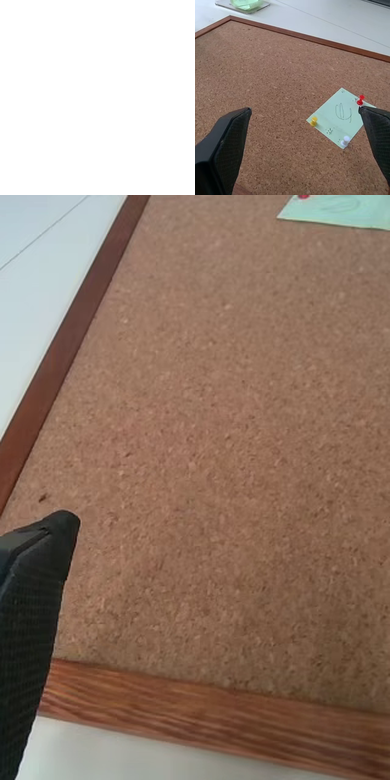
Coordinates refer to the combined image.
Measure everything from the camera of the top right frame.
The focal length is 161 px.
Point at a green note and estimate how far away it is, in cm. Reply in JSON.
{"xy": [341, 117], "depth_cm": 18.8}
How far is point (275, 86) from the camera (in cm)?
22.0
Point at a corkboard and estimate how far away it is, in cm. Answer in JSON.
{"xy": [275, 81], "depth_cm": 22.6}
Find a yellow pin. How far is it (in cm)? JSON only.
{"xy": [313, 120], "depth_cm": 17.5}
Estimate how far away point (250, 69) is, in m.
0.24
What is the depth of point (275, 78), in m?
0.23
